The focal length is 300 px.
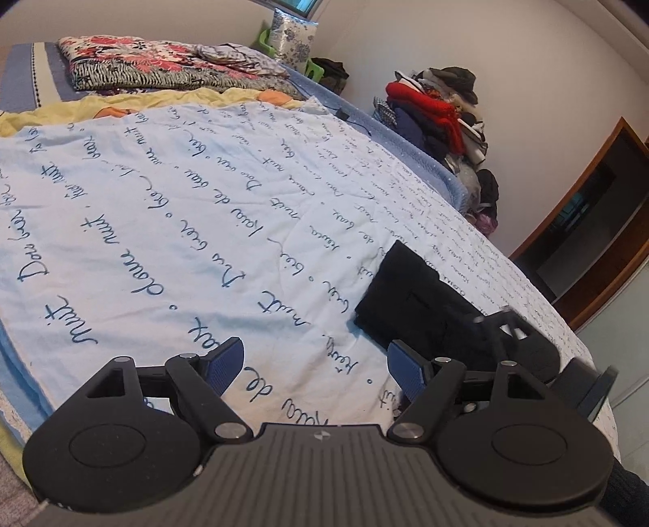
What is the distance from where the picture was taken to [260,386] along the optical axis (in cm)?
18.4

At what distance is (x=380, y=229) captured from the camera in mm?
441

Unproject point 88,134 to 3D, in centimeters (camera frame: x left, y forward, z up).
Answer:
(28.4, 26.0, 17.0)

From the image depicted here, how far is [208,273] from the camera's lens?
8.96 inches

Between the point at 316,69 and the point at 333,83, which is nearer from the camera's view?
the point at 316,69

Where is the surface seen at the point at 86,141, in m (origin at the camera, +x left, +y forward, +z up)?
(0.280, 0.256, 0.158)

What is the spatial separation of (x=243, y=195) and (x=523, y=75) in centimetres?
282.3

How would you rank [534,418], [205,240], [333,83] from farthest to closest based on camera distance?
[333,83], [205,240], [534,418]

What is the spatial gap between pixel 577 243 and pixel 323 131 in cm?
430.6

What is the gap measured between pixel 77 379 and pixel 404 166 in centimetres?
88.9

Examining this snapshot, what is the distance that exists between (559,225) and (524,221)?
1.834m

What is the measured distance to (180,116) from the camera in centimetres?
42.0

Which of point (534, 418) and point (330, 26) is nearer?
point (534, 418)

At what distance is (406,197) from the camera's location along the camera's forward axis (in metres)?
0.624

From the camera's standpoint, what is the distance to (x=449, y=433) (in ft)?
0.186

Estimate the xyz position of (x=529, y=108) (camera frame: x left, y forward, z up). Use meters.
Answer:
(-1.801, 1.838, 1.422)

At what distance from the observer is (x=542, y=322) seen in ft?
2.022

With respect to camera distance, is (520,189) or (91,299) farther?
(520,189)

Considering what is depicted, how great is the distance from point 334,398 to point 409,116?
6.801ft

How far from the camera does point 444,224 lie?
0.651 m

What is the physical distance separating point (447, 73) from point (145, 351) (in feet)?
8.214

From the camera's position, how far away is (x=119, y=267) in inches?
7.26

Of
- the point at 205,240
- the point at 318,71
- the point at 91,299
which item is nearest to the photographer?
the point at 91,299
